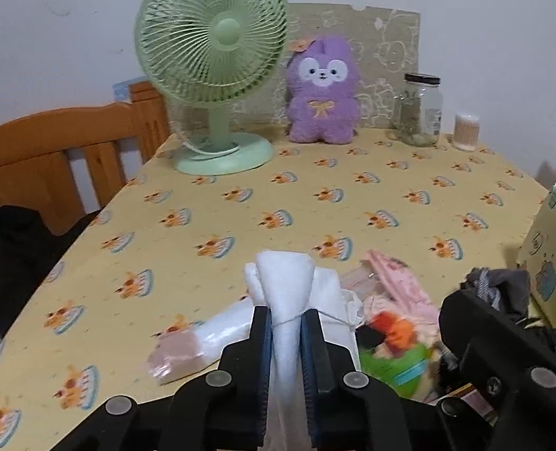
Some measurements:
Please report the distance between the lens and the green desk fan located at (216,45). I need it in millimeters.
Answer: about 351 millimeters
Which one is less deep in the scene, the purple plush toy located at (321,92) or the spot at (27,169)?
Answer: the purple plush toy located at (321,92)
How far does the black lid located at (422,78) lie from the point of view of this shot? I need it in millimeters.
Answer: about 517 millimeters
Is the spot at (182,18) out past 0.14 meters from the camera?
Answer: yes
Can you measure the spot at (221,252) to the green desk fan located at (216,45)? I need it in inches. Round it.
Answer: about 10 inches
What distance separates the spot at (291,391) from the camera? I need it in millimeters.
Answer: about 107 millimeters
